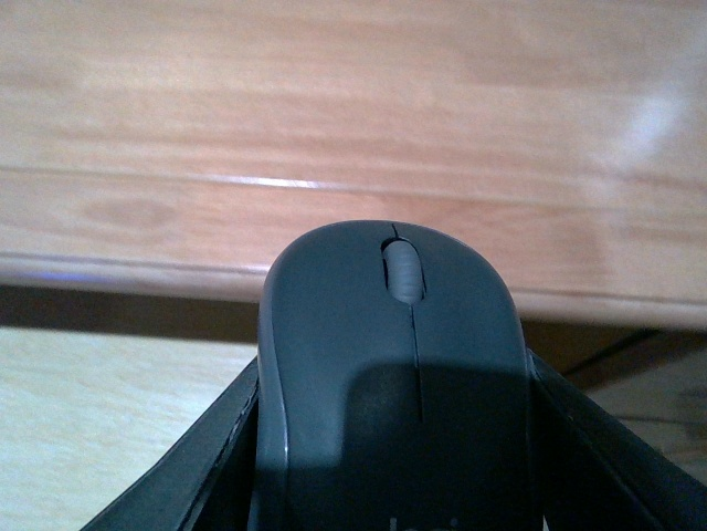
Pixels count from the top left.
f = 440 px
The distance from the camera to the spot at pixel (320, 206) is 18 cm.
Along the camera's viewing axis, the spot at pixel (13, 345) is 23 cm out.
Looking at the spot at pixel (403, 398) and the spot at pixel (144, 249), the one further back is the spot at pixel (144, 249).
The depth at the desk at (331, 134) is 20 cm.
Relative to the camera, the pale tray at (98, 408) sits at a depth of 22 cm.
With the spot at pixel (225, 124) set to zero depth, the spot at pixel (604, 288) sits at -3 cm.
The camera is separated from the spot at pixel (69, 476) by 20 cm.
